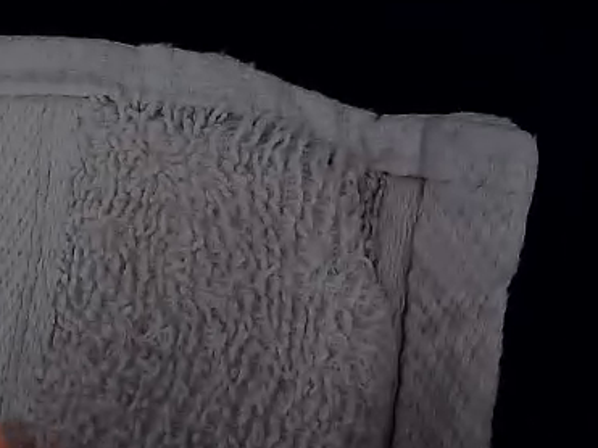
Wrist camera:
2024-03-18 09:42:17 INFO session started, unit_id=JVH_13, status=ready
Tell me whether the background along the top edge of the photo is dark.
Yes, it is.

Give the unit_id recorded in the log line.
JVH_13

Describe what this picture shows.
A corner of a greyish terry cloth towel with hemmed edges and looped pile is seen up close against a black background.

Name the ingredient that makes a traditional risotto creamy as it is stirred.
Starch from the rice

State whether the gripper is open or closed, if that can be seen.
Can't tell; the jaws aren't clearly visible.

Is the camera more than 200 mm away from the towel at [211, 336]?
No.

